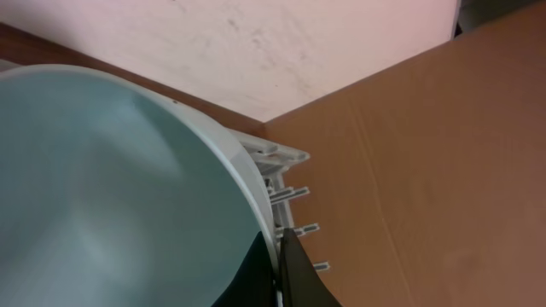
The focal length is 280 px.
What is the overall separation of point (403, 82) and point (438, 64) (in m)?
0.056

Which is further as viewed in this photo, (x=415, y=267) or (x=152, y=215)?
(x=415, y=267)

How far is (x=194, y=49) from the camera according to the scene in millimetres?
308

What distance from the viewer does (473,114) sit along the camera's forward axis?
1.327ft

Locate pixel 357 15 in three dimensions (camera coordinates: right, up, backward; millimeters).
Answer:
(102, 161, -324)

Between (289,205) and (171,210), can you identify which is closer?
(171,210)

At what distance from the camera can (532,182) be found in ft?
1.193

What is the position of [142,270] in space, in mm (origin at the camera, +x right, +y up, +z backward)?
(-58, -54, -124)

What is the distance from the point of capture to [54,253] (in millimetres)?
112

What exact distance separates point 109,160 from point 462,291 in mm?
471

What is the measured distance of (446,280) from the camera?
0.393m

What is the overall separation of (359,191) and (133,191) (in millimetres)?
406

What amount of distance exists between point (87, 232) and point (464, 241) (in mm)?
455

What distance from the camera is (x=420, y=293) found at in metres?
0.406

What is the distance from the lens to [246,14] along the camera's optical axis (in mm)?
273

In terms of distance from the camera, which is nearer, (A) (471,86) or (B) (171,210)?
(B) (171,210)

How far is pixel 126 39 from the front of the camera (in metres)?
0.272

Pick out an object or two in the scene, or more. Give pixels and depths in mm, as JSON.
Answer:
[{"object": "blue bowl", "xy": [112, 196], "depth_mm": 117}]
